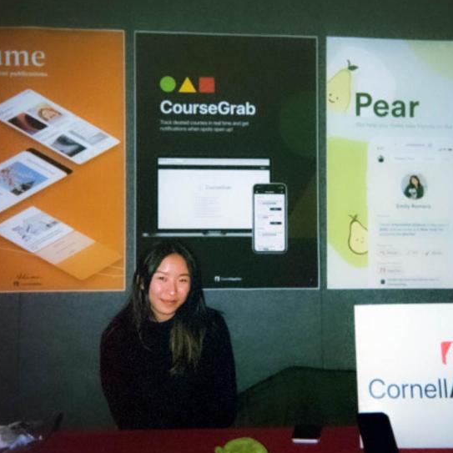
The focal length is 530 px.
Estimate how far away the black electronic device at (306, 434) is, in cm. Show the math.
Edges: (291, 434), (321, 434)
Physical size ≈ 9.5 cm
Size in pixels = 321 - 291 = 30 px
Distance from the camera = focal length × physical size / size in pixels = 530 × 9.5 / 30 = 167.8 cm
